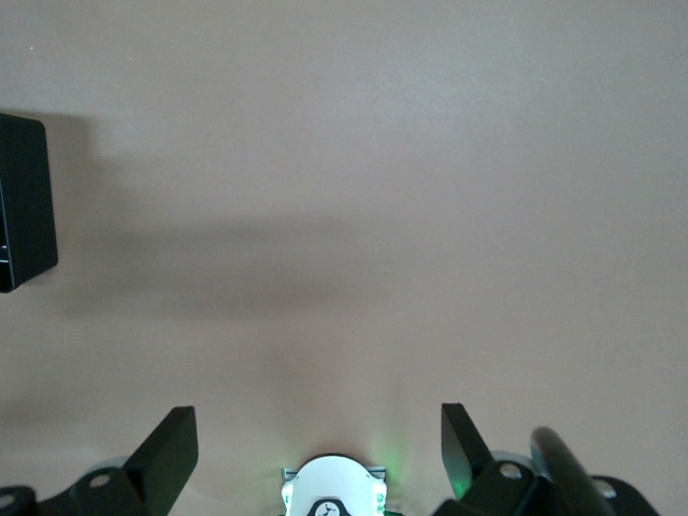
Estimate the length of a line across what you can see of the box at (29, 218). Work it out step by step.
Actual span ≈ 22.2 cm
Endpoints: (29, 118), (29, 280)
Span in the image = 280 - 118 = 162 px
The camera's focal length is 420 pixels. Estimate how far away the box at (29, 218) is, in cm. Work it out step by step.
Depth = focal length · actual span / span in the image = 420 · 22.2 / 162 = 57.6 cm
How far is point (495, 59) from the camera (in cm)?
56.5
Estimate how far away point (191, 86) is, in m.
0.583
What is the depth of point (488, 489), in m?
0.098
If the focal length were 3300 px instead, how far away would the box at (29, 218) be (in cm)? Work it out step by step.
Depth = focal length · actual span / span in the image = 3300 · 22.2 / 162 = 452.2 cm
